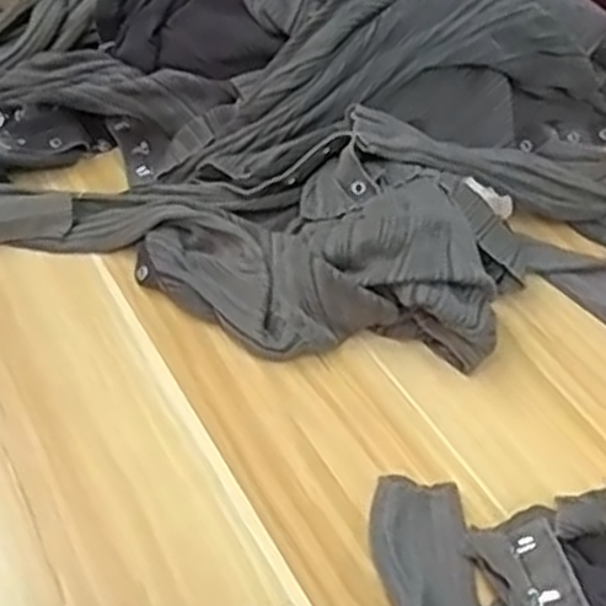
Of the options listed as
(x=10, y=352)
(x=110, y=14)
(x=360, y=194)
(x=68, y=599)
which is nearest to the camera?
(x=68, y=599)

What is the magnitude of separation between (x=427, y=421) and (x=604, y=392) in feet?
0.44

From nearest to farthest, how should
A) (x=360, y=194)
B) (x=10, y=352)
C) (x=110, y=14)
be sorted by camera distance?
1. (x=10, y=352)
2. (x=360, y=194)
3. (x=110, y=14)

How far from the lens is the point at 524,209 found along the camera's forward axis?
2.513 ft

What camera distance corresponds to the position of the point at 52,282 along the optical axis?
68.0 cm

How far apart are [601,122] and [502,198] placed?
21.8 centimetres

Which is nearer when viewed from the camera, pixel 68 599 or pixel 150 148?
pixel 68 599

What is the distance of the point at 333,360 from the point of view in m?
0.66

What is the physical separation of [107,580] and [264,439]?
0.448ft

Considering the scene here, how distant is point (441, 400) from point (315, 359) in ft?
0.31

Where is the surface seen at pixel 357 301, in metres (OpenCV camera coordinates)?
(0.038, -0.002, 0.643)

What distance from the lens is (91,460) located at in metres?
0.58

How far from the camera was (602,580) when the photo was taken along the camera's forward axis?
0.51m

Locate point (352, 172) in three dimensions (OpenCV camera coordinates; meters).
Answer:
(0.038, -0.102, 0.687)

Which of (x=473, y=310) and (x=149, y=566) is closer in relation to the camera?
(x=149, y=566)

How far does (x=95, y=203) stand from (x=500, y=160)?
1.140ft

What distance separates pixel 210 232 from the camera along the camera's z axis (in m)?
0.69

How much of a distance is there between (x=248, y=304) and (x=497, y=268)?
0.20 m

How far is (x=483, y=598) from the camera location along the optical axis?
534mm

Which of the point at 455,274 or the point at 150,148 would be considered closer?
the point at 455,274

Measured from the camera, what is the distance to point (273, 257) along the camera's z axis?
674mm

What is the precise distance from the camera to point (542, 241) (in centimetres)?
75.3

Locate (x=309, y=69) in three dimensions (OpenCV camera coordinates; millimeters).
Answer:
(6, -199, 742)
